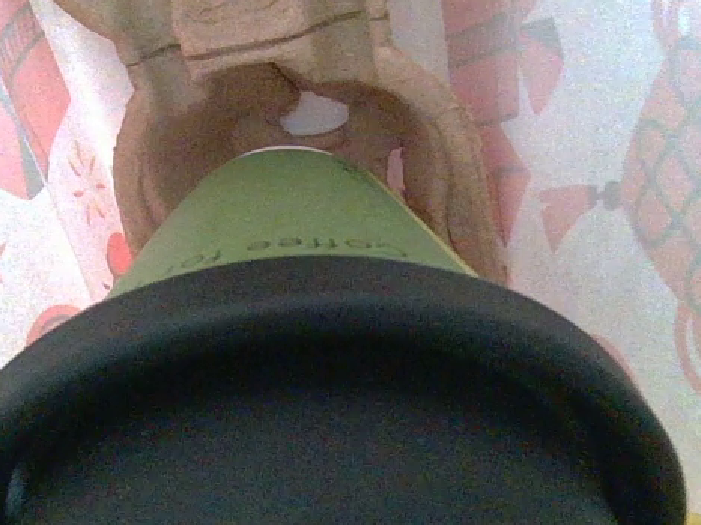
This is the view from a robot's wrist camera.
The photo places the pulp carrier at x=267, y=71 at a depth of 15.4 cm.
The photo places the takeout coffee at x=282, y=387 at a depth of 5.8 cm.
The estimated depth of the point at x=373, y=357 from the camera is 6.2 cm.
